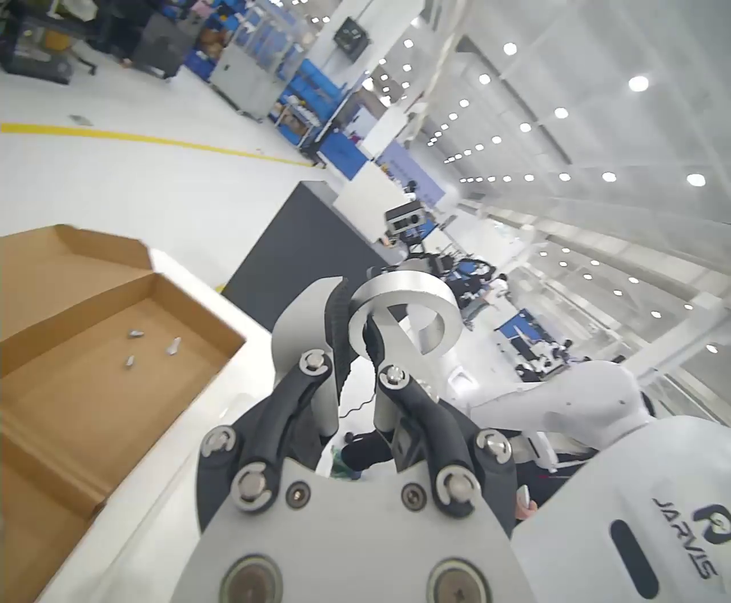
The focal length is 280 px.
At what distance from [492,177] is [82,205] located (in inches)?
306.06

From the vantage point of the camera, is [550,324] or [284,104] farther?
[550,324]

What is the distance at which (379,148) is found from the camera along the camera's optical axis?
615.4cm

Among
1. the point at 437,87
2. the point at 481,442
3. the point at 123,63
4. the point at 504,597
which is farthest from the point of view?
the point at 437,87

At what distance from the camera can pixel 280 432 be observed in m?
0.07

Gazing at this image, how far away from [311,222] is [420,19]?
6.37 metres

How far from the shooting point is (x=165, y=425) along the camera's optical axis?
0.41 meters

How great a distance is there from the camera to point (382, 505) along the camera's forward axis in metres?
0.06

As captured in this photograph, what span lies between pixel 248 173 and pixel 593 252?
687.6cm

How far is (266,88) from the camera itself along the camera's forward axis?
4504 millimetres

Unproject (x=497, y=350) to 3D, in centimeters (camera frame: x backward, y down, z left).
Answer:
(-581.6, 97.4, -305.4)

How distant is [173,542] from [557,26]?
18.346 ft

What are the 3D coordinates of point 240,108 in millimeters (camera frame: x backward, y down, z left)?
(-4634, -3459, 2023)

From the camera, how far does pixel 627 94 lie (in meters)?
3.08

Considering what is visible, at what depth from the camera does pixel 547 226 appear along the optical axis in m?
6.29

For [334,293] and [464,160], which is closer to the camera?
[334,293]

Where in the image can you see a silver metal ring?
(402,316)

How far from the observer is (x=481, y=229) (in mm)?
6455
